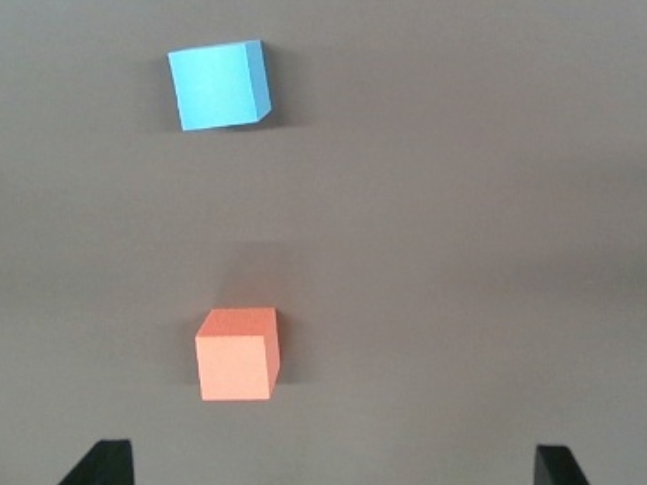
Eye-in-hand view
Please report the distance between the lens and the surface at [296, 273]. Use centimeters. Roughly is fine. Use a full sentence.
The camera is separated from the surface at [296, 273] by 64 cm.
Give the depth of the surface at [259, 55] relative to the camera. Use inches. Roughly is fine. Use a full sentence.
From where the picture was taken, the surface at [259, 55] is about 22 in away.
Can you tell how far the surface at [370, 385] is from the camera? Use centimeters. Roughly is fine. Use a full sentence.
The distance from the camera to the surface at [370, 385] is 67 cm.
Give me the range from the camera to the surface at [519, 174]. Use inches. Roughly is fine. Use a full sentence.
The distance from the camera to the surface at [519, 174] is 23 in.
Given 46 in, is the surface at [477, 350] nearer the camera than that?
yes
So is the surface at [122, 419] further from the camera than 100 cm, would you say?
no
